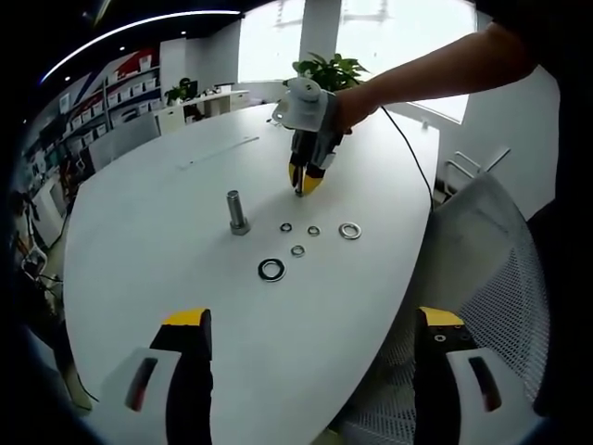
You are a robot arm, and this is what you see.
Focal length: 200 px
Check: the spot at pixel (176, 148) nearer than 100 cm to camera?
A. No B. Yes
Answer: B
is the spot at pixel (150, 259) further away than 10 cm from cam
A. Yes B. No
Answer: A
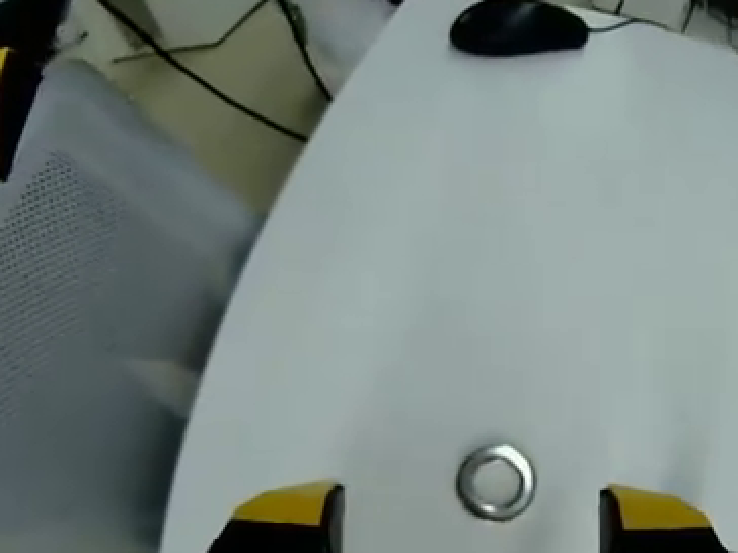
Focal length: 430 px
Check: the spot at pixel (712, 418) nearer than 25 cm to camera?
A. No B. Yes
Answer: B
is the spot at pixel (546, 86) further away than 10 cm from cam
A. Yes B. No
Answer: A
